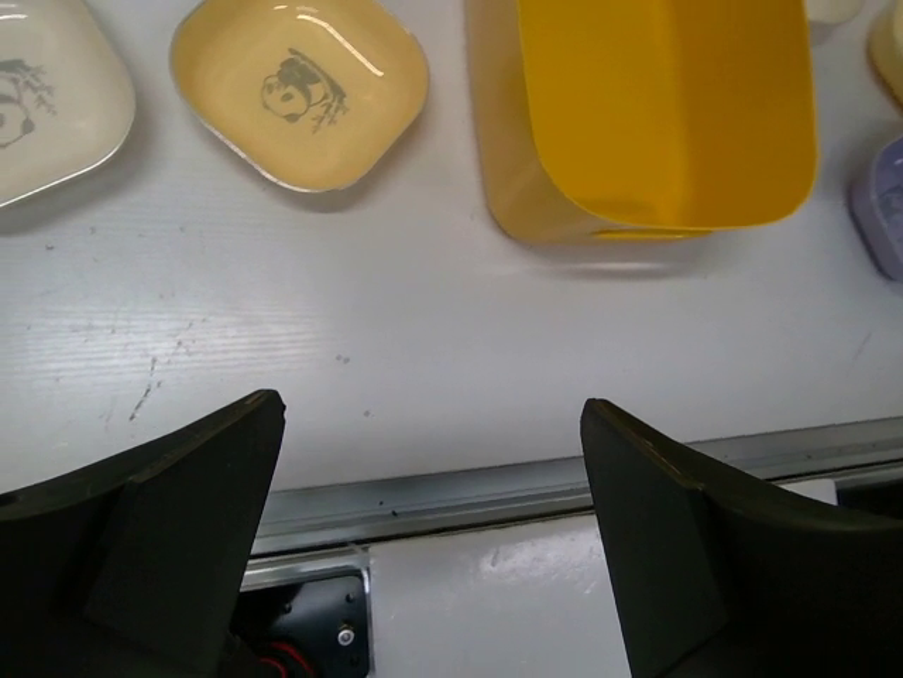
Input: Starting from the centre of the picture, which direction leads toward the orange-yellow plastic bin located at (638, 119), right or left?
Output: Right.
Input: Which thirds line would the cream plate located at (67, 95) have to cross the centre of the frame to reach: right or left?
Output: Right.
